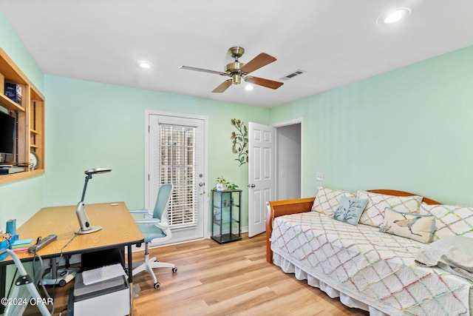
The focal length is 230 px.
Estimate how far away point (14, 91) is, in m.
1.916
